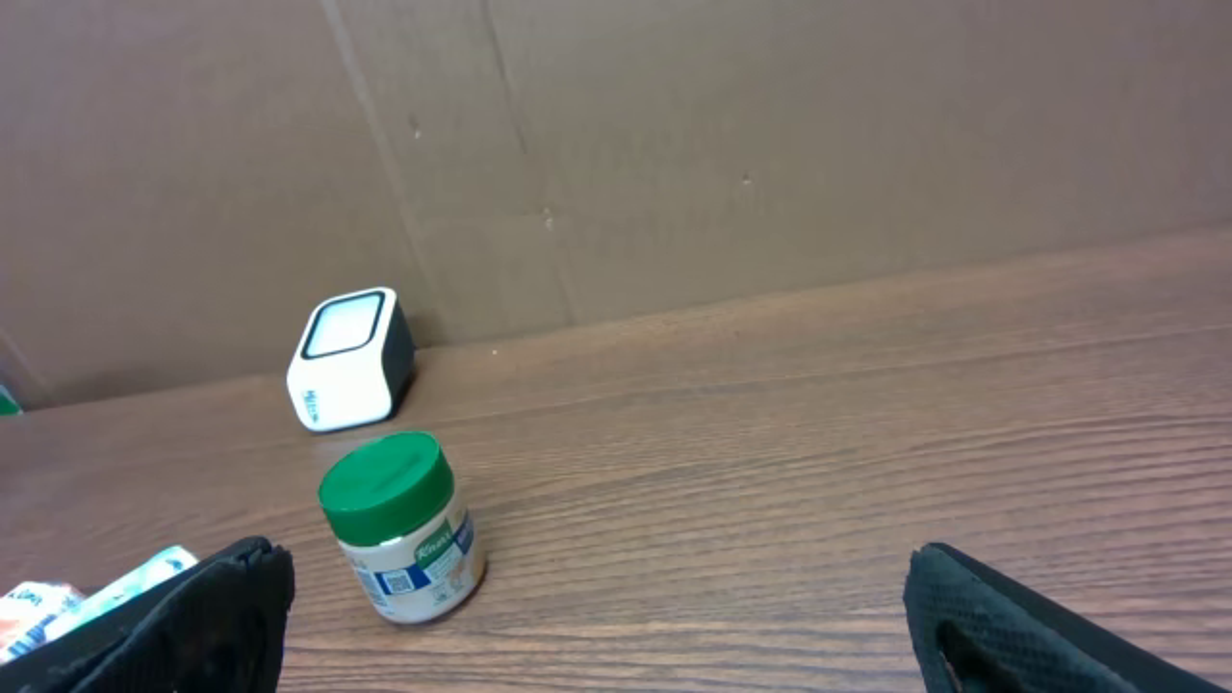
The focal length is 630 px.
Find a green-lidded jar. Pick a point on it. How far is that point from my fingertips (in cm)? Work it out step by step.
Where the fingertips would meet: at (609, 573), depth: about 9.5 cm
Green-lidded jar: at (391, 501), depth: about 30.2 cm
Ahead = object depth - fingertip depth = 30.2 - 9.5 = 20.7 cm
Right of the fingertips: about -10.6 cm
Down from the fingertips: about 4.2 cm
Distance = sqrt(ahead^2 + right^2 + down^2) = sqrt(20.7^2 + (-10.6)^2 + 4.2^2) = 23.6 cm
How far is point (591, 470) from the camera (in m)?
0.424
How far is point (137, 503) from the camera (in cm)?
52.6
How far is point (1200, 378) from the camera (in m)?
0.365
